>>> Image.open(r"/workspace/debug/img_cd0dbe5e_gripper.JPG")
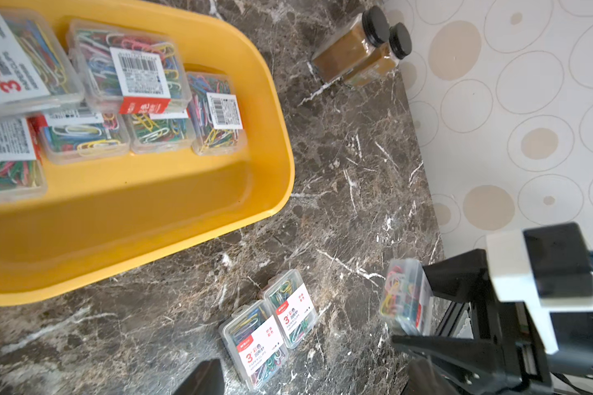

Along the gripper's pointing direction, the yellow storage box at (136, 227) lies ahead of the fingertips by 5.5 inches.
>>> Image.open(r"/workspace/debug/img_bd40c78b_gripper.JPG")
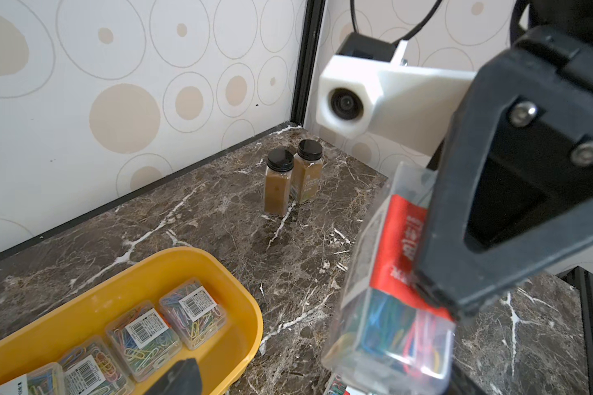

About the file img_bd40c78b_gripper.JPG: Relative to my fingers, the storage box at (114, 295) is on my left.
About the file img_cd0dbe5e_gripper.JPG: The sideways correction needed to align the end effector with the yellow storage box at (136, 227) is 5.8 inches left.
